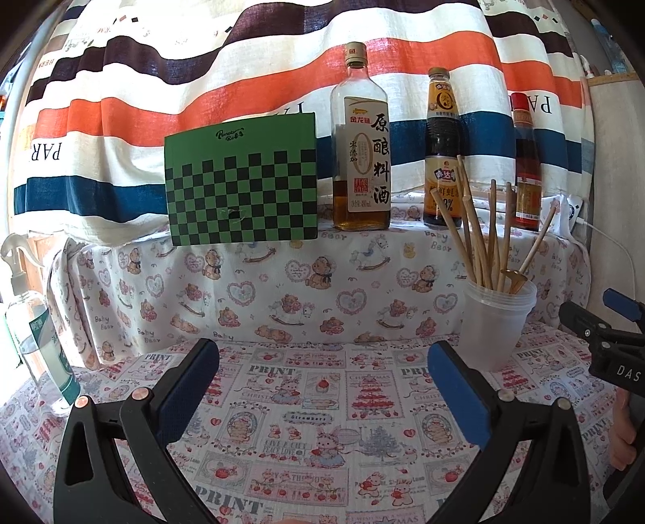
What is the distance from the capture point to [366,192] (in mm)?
274

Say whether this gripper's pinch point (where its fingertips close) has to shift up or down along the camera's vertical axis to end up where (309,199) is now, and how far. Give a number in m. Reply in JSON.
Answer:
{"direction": "up", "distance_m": 0.105}

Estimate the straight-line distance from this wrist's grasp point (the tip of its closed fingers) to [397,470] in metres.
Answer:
0.133

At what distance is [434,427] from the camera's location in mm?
172

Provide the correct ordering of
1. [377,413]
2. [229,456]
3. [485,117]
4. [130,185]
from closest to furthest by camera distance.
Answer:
1. [229,456]
2. [377,413]
3. [485,117]
4. [130,185]

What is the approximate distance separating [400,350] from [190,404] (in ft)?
0.904

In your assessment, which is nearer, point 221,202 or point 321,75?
point 221,202

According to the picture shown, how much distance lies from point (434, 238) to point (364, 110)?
17.4 cm

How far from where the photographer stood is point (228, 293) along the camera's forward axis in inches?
11.40

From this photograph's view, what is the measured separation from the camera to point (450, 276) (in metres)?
0.289

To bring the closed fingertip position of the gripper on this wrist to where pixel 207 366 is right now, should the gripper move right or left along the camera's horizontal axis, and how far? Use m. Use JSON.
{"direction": "left", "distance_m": 0.048}

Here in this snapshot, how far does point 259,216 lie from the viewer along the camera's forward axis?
246 millimetres

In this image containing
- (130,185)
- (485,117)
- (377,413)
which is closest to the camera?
(377,413)

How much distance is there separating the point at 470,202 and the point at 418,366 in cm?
19.3

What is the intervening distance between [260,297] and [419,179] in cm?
28.3

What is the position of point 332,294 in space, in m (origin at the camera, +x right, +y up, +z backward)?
(0.014, -0.030, -0.291)

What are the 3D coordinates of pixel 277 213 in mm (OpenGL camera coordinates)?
(-44, 57, -245)

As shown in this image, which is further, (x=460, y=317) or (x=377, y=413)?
(x=460, y=317)

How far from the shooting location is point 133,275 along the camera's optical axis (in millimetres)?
282

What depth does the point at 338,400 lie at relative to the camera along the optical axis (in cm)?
22.1

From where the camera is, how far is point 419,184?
340 millimetres

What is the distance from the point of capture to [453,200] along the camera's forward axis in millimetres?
293

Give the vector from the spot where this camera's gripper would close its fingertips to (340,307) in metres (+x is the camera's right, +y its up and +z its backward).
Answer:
(0.023, -0.011, -0.165)

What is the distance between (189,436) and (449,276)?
1.123 feet

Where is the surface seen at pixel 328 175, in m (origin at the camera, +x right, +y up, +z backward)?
(0.011, 0.134, -0.336)

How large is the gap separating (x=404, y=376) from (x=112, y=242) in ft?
1.446
